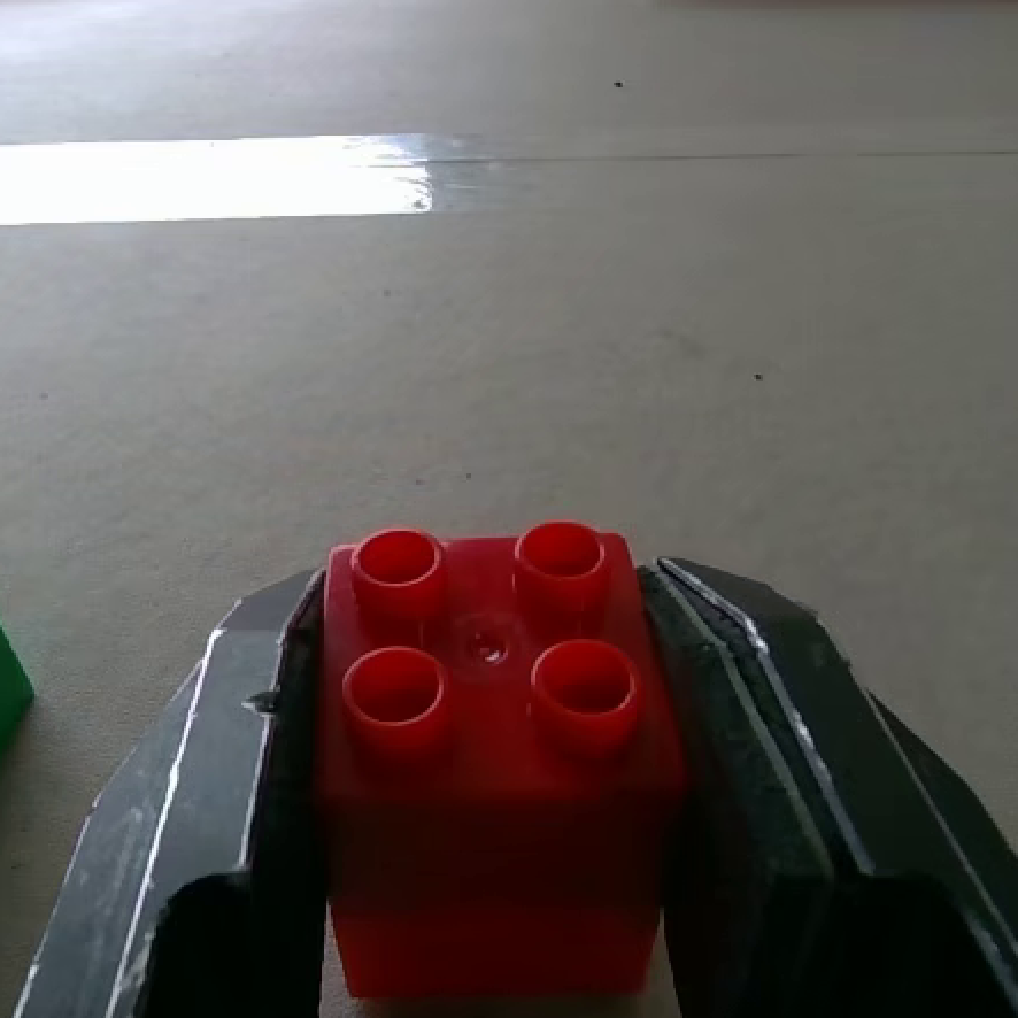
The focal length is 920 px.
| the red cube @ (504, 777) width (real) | 2.8 cm |
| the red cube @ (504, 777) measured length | 4.3 cm |
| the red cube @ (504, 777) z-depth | 7.1 cm |
